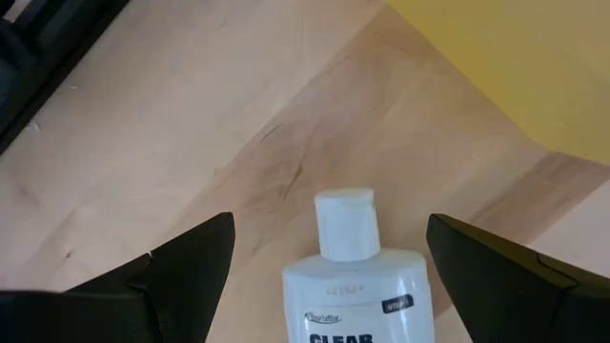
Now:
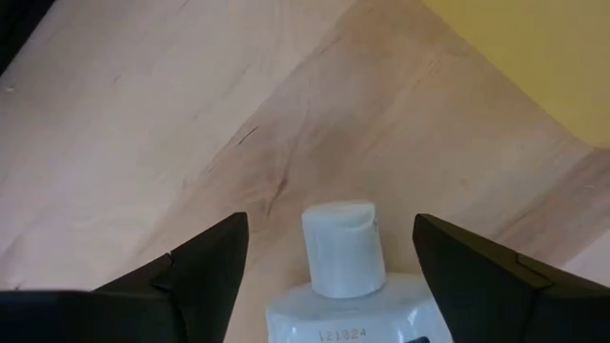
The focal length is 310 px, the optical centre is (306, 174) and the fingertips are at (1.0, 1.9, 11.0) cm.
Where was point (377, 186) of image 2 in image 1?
[376, 175]
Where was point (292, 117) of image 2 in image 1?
[306, 119]
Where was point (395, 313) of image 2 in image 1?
[386, 274]
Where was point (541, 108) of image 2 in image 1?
[508, 117]
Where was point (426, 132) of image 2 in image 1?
[416, 134]
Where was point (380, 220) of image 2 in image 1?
[377, 202]
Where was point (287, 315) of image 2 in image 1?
[300, 276]
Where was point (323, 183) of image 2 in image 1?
[332, 172]
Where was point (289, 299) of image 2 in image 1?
[302, 263]
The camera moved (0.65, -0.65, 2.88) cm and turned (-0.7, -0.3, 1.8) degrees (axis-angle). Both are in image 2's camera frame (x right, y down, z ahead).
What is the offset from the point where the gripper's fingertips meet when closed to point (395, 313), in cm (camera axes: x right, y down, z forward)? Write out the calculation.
In image 1: (386, 274)
Lens distortion: small
Corrected for the turn = (386, 274) rotated by (0.7, 0.3, -1.8) degrees = (390, 267)
Disparity in y = 267 - 313 = -46 px
Pixels from centre = 267 - 174 = 93 px
Depth = (focal length * move down - pixels from centre * move ahead) / disparity = (310 * (-0.65) - 93 * 2.88) / (-46) = (-201.5 - 267.84) / (-46) = -469.34 / (-46) = 10.2 cm
Right of the camera = (x - centre x) * depth / focal length = (395 - 306) * 10.2 / 310 = 2.9 cm
Down from the camera = (y - centre y) * depth / focal length = (313 - 174) * 10.2 / 310 = 4.6 cm
Offset = (right, down, depth) - fingertips = (2.9, 4.6, 10.2) - (1.0, 1.9, 11.0) = (1.9, 2.7, -0.8) cm
Between the fingers? no
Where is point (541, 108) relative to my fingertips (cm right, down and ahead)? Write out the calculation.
In image 1: (508, 117)
Lens distortion: small
Corrected for the turn = (508, 117) rotated by (0.7, 0.3, -1.8) degrees = (509, 106)
Disparity in x = 509 - 541 = -32 px
Pixels from centre = 509 - 306 = 203 px
Depth = (focal length * move right - pixels from centre * move ahead) / disparity = (310 * 0.65 - 203 * 2.88) / (-32) = (201.5 - 584.64) / (-32) = -383.14 / (-32) = 12.0 cm
Right of the camera = (x - centre x) * depth / focal length = (541 - 306) * 12.0 / 310 = 9.1 cm
Down from the camera = (y - centre y) * depth / focal length = (108 - 174) * 12.0 / 310 = -2.6 cm
Offset = (right, down, depth) - fingertips = (9.1, -2.6, 12.0) - (1.0, 1.9, 11.0) = (8.1, -4.5, 1.0) cm
Between the fingers? no
